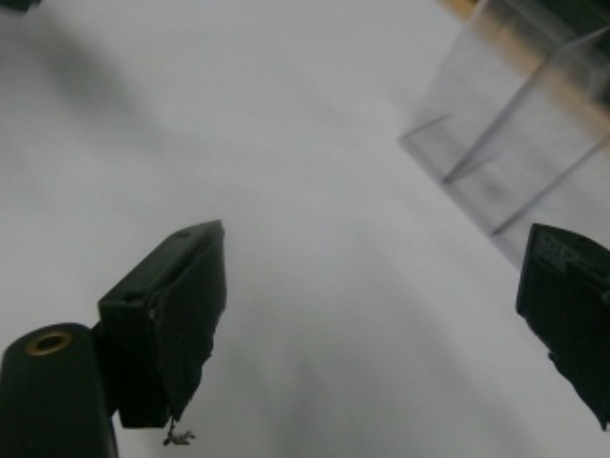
Find the depth of the surface at 35,83.
=> It's roughly 8.3 in from the lens.
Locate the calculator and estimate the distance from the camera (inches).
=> There isn't a calculator in this view.
What's the depth of the surface at 183,54 in this frame?
=> The depth is 9.8 in.
How far does the camera sit from the organizer?
=> Around 7.1 in.
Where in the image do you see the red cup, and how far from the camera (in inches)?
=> I don't see the red cup anywhere in the frame.
